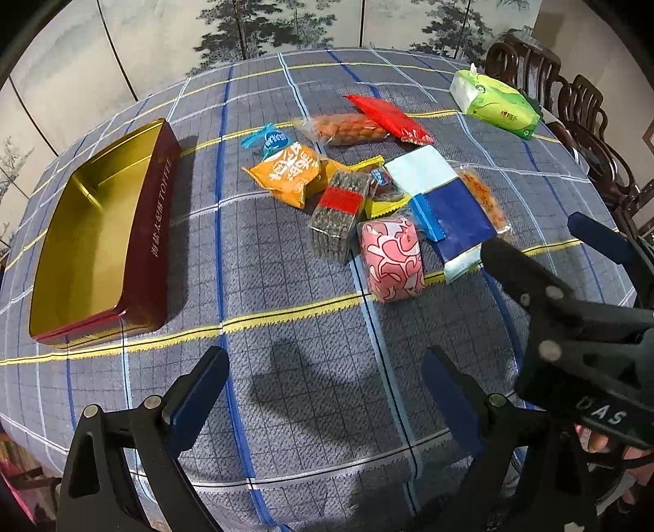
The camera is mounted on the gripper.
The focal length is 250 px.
Straight-line distance, the surface at (445, 336) to the surface at (456, 267)?
A string stretched from the surface at (445, 336) to the surface at (456, 267) would measure 0.051 meters.

between the surface at (452, 376) and the surface at (208, 433) which is further from camera
Measured from the camera, the farther of the surface at (452, 376) and the surface at (208, 433) is the surface at (208, 433).

In this picture, how far from the camera is the surface at (214, 438)?
Measured from the camera, the surface at (214, 438) is 0.129 meters away.

